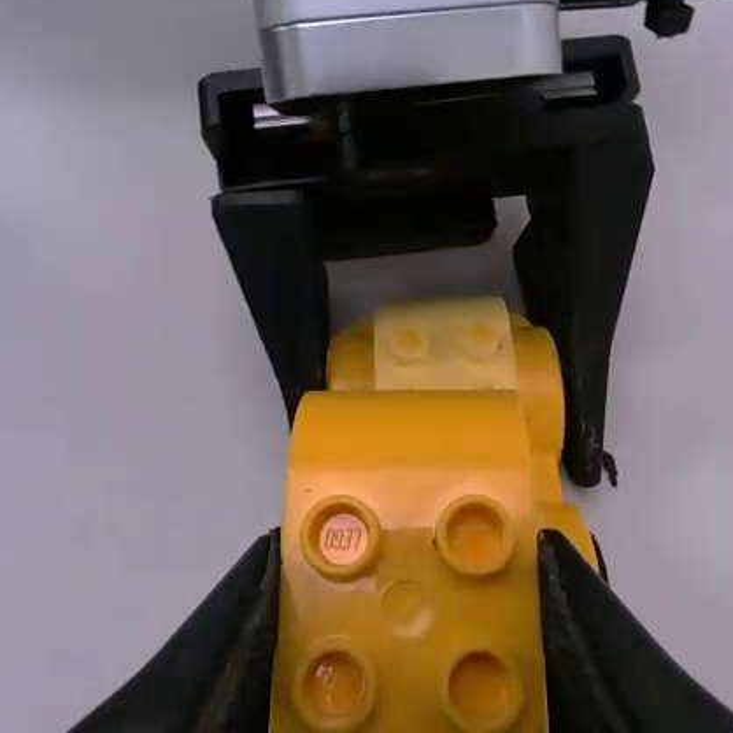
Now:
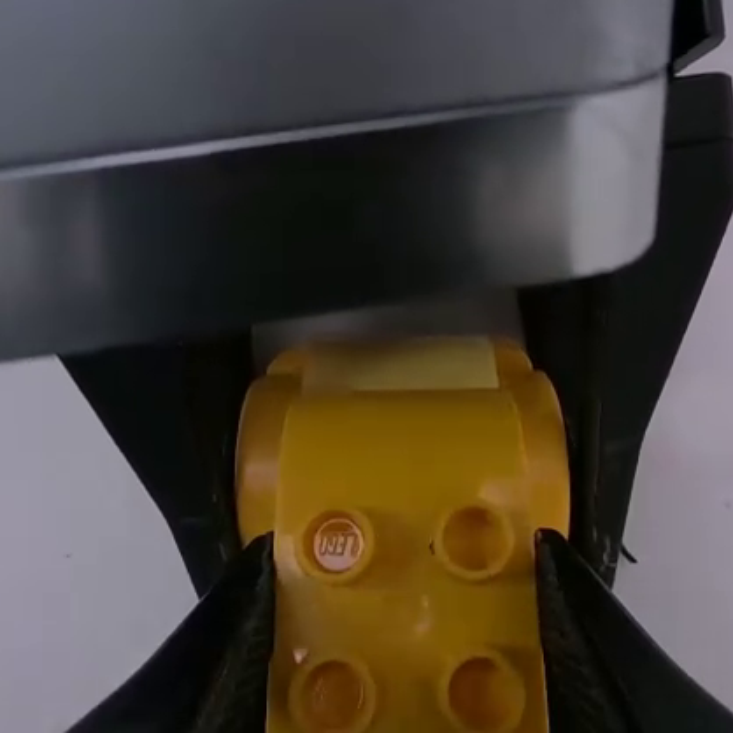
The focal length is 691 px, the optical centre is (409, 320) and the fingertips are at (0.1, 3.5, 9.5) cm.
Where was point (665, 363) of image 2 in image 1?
[620, 286]
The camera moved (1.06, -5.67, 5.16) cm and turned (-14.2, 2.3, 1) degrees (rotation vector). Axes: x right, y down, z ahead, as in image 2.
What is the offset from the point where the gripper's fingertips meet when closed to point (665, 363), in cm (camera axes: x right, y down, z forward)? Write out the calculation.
Match in image 1: (620, 286)
Lens distortion: small
Corrected for the turn = (620, 286) rotated by (14.2, -2.3, -1) degrees = (596, 106)
Parallax in y = 106 - 363 = -257 px
Pixels from centre = 106 - 320 = -214 px
Depth = (focal length * move down - pixels from centre * move ahead) / parallax = (691 * (-5.67) - (-214) * 5.16) / (-257) = (-3917.97 - (-1104.24)) / (-257) = -2813.73 / (-257) = 10.9 cm
Right of the camera = (x - centre x) * depth / focal length = (665 - 409) * 10.9 / 691 = 4.0 cm
Down from the camera = (y - centre y) * depth / focal length = (363 - 320) * 10.9 / 691 = 0.7 cm
From the fingertips = (right, down, depth) - fingertips = (4.0, 0.7, 10.9) - (0.1, 3.5, 9.5) = (3.9, -2.8, 1.4) cm
Would the fingertips close on that exact spot? no
